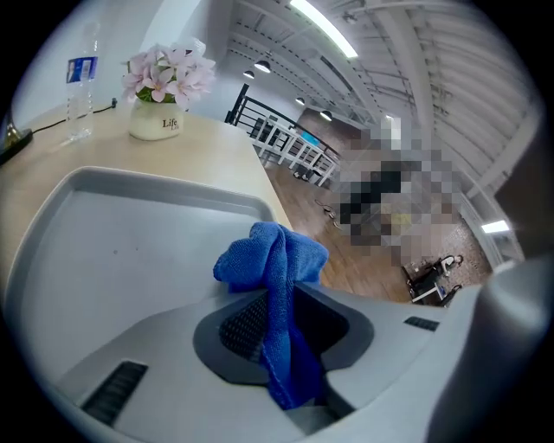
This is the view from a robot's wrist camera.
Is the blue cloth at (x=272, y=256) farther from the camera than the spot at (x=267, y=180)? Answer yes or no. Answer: no
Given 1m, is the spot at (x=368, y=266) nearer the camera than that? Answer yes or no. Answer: no
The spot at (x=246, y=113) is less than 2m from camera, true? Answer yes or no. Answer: no
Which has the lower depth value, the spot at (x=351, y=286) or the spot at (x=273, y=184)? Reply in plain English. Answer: the spot at (x=351, y=286)
